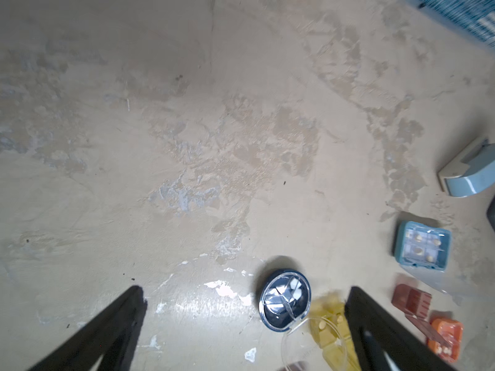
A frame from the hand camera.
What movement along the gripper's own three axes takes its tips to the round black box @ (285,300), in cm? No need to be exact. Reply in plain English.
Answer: 5 cm right, 16 cm down and 11 cm forward, relative to the hand.
